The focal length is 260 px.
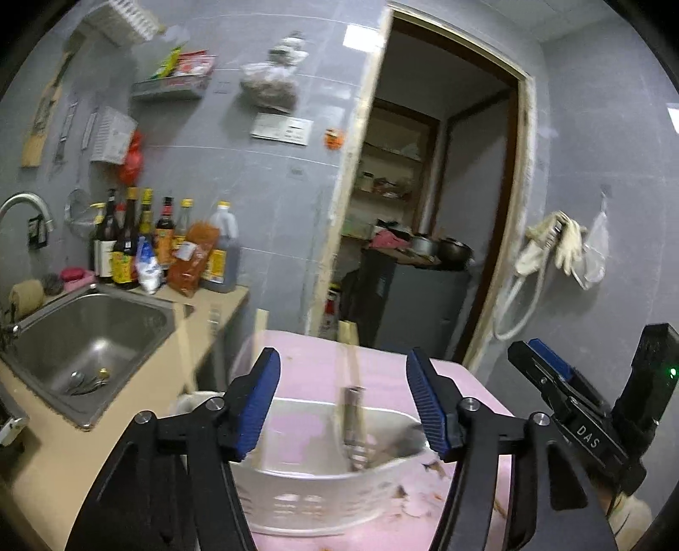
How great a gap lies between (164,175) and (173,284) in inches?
14.56

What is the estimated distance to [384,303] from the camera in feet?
4.17

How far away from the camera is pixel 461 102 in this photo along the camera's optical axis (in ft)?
4.97

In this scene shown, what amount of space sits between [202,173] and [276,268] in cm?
39.0

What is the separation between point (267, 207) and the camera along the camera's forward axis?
2.388ft

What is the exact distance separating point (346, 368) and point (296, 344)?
11.3 centimetres

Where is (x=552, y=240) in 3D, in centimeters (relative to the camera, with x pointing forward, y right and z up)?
(69.7, 76.0, 16.6)

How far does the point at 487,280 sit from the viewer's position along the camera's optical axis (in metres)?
0.99

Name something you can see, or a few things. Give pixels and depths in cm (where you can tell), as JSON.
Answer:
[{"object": "metal handle", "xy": [353, 420], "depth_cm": 18.5}, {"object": "sink", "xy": [93, 335]}, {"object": "basket", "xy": [323, 488], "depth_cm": 12.7}]

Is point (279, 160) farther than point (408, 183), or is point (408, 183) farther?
point (408, 183)

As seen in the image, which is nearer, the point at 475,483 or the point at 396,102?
the point at 475,483

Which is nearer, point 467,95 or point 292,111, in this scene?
point 292,111

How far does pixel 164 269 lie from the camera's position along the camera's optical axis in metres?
0.65

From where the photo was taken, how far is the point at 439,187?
6.086ft

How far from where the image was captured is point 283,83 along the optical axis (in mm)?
550

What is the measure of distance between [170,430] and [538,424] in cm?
12.1

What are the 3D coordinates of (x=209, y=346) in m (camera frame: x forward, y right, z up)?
(0.424, -0.240, -0.110)

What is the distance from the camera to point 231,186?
0.69 meters
